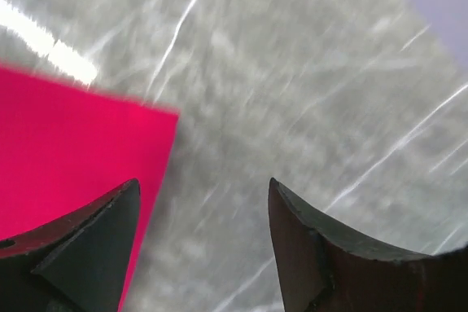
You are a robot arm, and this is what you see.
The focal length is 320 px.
> What's the horizontal offset of the red fabric @ <38, 146> from the tool tip in this view (cm)? Round it. Reply in plain English.
Around 10 cm to the left.
> Robot, how far forward along the tool axis is the red fabric @ <38, 146> from your fingertips (cm)? Round it. Reply in plain English.
Approx. 4 cm.
